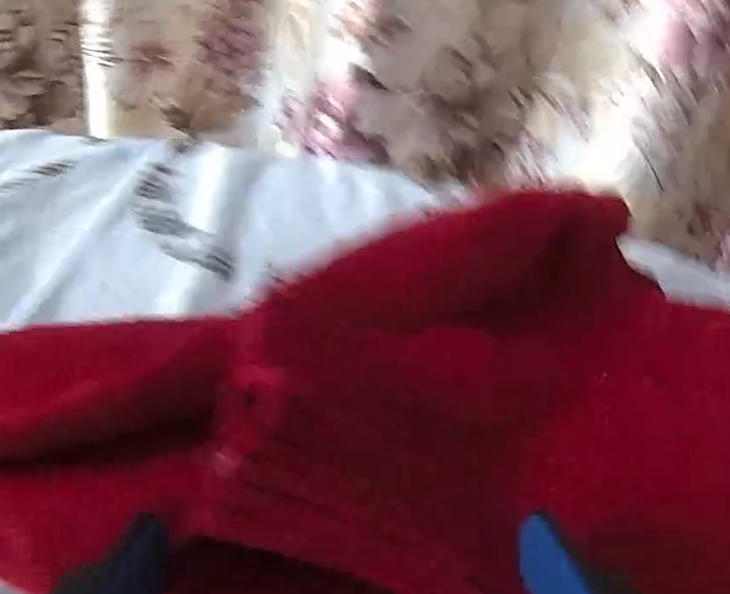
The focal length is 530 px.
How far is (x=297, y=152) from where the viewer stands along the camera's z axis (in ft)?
1.601

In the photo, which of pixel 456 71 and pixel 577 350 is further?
pixel 456 71

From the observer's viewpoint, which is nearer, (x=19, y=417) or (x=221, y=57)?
(x=19, y=417)

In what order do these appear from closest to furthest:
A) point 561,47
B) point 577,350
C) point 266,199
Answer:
point 577,350
point 266,199
point 561,47

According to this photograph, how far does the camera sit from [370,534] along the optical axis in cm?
11.1

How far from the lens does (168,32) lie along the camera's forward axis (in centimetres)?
43.2

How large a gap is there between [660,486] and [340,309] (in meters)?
0.114

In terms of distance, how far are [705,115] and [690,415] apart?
31.8 cm

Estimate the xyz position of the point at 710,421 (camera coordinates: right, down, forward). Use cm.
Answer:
(13.0, 4.2, 16.4)

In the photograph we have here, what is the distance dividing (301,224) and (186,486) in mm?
147

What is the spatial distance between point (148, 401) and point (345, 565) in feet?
0.211

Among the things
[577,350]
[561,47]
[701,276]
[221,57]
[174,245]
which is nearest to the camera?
[577,350]

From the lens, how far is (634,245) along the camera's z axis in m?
0.289

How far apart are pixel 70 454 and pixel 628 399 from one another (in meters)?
0.179

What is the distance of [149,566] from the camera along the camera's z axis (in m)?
0.087

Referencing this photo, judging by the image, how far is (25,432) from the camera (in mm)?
113

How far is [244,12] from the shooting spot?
0.463 meters

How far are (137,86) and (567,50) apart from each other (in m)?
0.396

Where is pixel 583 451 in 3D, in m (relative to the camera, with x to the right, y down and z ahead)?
(0.068, 0.046, 0.150)

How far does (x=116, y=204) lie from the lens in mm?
236

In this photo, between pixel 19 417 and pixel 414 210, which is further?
pixel 414 210

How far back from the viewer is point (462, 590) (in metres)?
0.111

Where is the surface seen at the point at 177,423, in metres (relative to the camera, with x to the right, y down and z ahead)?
(-0.050, 0.033, 0.132)
